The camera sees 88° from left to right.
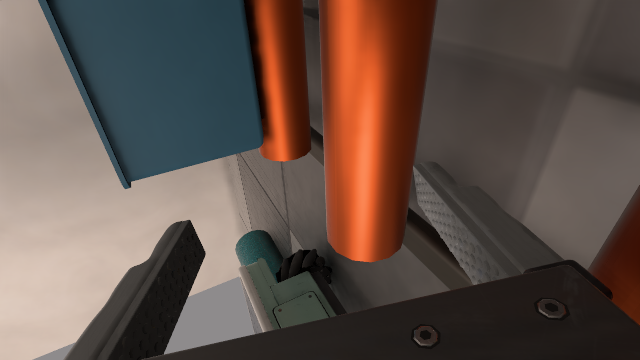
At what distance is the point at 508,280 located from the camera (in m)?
0.06

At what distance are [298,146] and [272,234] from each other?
741mm

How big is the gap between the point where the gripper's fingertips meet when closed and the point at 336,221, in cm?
7.8

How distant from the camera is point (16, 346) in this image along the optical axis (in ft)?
4.79

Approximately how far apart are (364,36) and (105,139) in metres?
0.21

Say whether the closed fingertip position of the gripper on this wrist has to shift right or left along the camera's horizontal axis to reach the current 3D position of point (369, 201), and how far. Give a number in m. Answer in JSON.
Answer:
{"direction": "right", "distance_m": 0.037}

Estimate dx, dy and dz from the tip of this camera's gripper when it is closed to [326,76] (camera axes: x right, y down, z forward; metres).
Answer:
(0.010, -0.069, 0.026)

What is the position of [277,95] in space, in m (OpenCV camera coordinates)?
(-0.040, -0.079, 0.313)

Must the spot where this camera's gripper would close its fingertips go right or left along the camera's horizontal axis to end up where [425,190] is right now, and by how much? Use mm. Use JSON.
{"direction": "right", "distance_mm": 49}

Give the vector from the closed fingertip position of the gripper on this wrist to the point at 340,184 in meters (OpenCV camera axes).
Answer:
(0.019, -0.011, 0.055)

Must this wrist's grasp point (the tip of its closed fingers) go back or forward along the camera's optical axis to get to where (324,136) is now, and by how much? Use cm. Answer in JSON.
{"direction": "forward", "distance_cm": 5.1}

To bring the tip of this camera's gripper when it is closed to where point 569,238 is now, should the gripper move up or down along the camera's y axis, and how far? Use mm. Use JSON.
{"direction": "down", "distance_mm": 22}

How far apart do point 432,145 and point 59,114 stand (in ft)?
4.26

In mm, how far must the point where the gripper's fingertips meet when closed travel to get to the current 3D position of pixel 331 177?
63

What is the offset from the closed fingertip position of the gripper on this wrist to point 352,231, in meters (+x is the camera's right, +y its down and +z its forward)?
(0.028, 0.020, 0.069)

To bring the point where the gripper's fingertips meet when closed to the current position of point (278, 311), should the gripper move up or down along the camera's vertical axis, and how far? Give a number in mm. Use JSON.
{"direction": "down", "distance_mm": 183}

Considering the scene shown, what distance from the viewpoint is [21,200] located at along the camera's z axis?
119.5cm

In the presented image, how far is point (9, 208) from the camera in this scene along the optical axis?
119.0 cm

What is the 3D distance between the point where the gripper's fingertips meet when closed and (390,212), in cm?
8.0

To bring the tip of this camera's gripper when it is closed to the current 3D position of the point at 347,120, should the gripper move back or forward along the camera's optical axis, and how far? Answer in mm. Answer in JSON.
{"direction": "forward", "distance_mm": 28}
